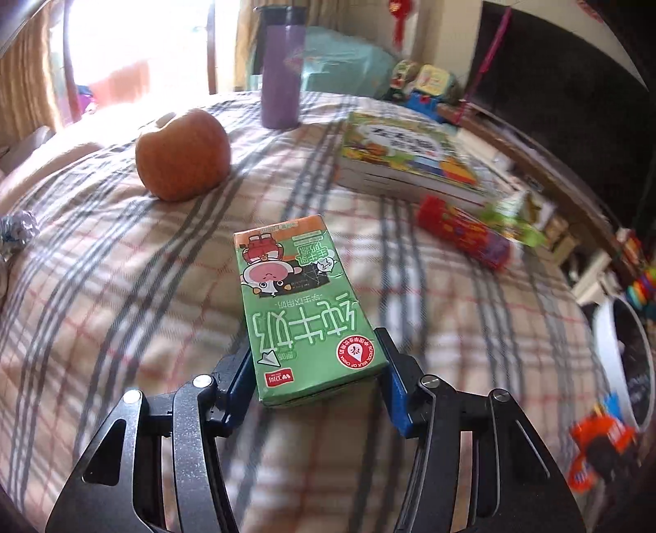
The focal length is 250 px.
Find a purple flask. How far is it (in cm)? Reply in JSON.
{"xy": [281, 82], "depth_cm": 27.5}
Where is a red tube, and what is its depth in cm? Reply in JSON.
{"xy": [463, 238], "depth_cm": 17.8}
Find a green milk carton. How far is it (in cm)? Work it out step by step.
Location: (295, 303)
Opposite edges: (246, 322), (355, 296)
Span in the image = sqrt((355 - 246)**2 + (322 - 296)**2) = 112 px
Physical span ~ 4.5 cm
Depth = focal length * physical span / span in the image = 250 * 4.5 / 112 = 10.0 cm
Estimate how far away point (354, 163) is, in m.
0.215
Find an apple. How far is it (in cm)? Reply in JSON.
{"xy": [182, 156], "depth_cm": 17.0}
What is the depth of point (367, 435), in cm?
9.8
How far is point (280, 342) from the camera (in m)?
0.089
